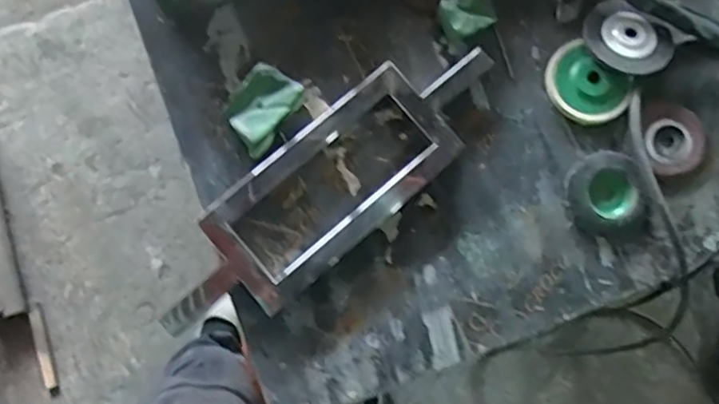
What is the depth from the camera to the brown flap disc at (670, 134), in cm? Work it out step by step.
Edges: (670, 101), (670, 176)
True size parallel to the image plane ≈ 8.4 cm
Size in the image = 176 − 101 = 75 px
Focal length ≈ 600 px
Depth = focal length × true size ÷ size in the image = 600 × 8.4 ÷ 75 = 67.2 cm
